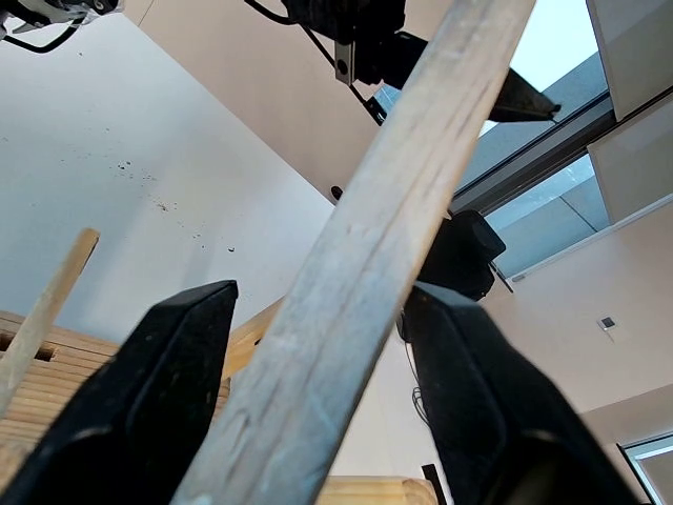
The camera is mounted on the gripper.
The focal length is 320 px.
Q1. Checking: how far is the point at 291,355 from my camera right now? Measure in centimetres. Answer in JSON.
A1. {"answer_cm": 7.0}

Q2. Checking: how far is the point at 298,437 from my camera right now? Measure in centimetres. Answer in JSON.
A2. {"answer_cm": 6.7}

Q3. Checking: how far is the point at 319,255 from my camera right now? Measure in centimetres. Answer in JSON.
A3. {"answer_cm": 7.9}

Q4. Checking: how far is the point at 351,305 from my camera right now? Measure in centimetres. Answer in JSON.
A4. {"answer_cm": 7.5}

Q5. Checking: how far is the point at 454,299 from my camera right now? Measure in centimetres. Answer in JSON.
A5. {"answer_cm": 7.7}

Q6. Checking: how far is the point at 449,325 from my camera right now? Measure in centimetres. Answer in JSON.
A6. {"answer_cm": 7.0}

